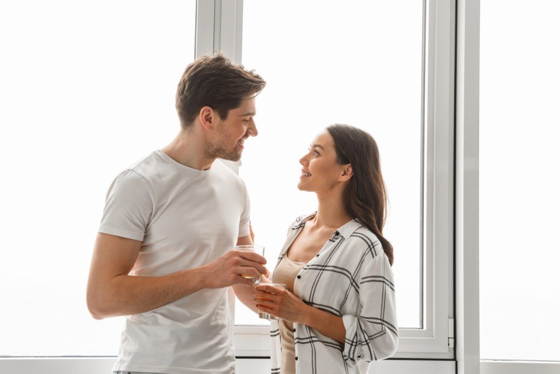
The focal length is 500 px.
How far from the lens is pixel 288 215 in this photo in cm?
212

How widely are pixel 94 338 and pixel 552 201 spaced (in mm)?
2056

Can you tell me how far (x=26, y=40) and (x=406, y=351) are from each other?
2026 millimetres

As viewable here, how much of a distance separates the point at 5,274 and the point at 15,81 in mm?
778

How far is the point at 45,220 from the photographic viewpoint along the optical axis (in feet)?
6.54

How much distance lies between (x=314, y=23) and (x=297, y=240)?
96cm

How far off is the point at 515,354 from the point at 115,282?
1.72 m

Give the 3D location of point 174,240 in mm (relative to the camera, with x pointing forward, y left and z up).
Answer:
(1583, 336, -170)

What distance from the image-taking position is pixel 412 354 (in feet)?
6.84

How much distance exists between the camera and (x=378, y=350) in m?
1.58

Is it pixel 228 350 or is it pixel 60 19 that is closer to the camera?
pixel 228 350

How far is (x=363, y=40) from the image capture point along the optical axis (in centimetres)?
217

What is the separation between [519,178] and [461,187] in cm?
34

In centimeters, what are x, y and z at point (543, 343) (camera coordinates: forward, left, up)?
(218, -116, -69)

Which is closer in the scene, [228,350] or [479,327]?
[228,350]

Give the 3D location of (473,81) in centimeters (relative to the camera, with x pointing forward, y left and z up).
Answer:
(208, -81, 44)

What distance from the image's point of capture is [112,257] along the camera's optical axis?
58.1 inches

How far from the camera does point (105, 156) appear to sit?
6.68 ft

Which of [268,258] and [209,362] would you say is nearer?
[209,362]

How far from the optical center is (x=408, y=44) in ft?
7.21

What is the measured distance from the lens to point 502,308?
2.17 meters
